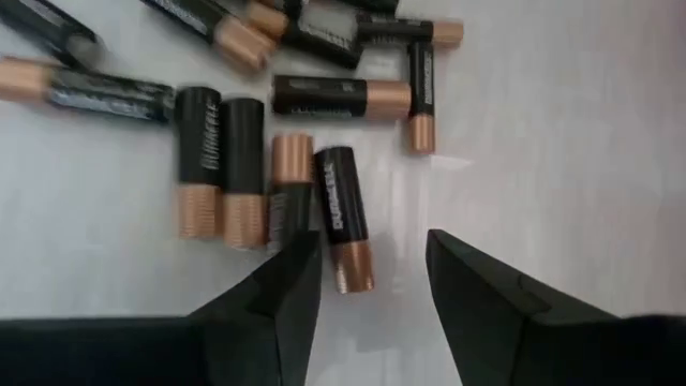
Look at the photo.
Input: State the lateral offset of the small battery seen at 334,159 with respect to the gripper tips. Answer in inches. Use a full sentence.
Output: The lateral offset of the small battery seen at 334,159 from the gripper fingertips is 0.5 in left.
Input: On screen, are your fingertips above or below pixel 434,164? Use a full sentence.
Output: In the picture, the fingertips are below pixel 434,164.
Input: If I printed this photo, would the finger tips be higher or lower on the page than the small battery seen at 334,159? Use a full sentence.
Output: The finger tips are lower in the photo.
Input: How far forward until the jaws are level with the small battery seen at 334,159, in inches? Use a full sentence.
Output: The small battery seen at 334,159 lies ahead of the gripper tips, along the gripper axis, by 0.6 in.
